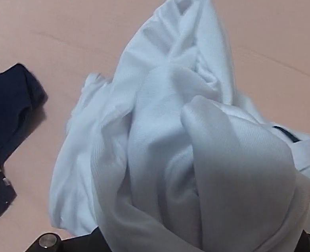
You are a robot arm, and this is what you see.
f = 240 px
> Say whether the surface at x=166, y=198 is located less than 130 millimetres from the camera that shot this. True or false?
True.
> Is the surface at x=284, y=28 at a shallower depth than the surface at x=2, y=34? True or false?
True.
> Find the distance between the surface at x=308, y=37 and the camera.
191 millimetres.
